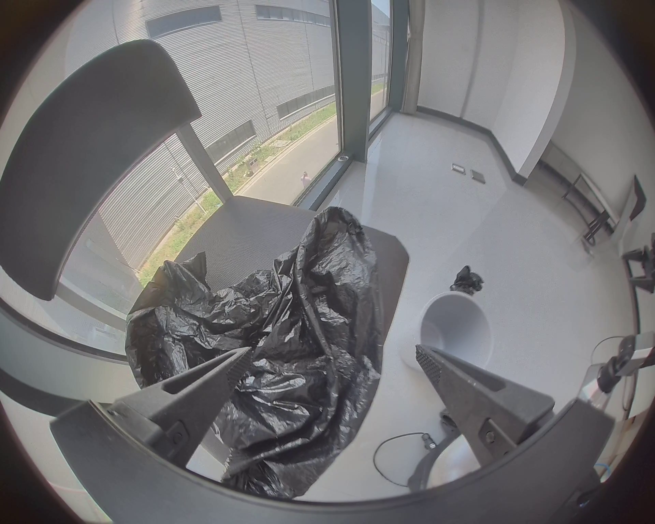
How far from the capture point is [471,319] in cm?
39.6

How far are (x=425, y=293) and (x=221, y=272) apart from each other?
69.0 cm

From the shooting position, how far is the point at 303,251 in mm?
192

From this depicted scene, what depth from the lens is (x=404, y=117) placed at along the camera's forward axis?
161.5cm

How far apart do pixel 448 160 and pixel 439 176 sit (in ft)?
1.018

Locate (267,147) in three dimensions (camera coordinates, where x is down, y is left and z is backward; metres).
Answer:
(-0.424, 0.217, -0.561)

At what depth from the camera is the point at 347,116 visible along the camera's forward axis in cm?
85.8

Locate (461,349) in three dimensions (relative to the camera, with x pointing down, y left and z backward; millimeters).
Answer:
(257, -400, -414)

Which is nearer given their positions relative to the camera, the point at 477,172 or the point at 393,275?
the point at 393,275

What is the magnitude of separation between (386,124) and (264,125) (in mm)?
1610

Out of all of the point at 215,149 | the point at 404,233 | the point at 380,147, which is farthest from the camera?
the point at 380,147

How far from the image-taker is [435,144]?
125.7cm

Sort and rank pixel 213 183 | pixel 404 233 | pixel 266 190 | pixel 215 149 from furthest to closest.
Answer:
1. pixel 404 233
2. pixel 266 190
3. pixel 215 149
4. pixel 213 183

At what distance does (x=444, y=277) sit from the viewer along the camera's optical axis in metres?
0.666

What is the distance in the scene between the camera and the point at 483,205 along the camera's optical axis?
0.857 meters

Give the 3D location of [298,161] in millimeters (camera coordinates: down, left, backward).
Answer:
(-478, 135, -762)

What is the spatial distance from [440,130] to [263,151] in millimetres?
2008

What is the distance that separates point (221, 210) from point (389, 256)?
1.037 ft

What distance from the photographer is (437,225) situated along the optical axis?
0.800 m

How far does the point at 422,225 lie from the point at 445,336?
531 millimetres

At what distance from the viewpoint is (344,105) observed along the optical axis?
31.80 inches

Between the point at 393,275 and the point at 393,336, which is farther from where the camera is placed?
the point at 393,336
